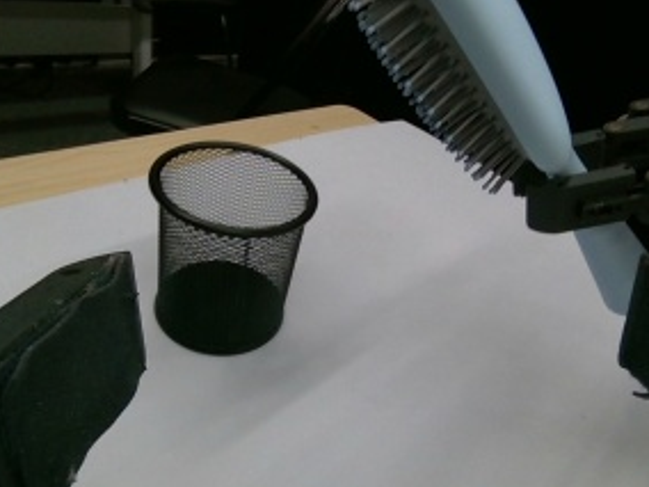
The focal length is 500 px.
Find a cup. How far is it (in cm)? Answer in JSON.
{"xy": [236, 197], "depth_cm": 32.1}
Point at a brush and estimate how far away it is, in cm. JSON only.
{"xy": [455, 46], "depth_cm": 16.1}
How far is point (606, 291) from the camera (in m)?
0.240
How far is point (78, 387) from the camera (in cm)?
7.3
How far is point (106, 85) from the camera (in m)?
1.971
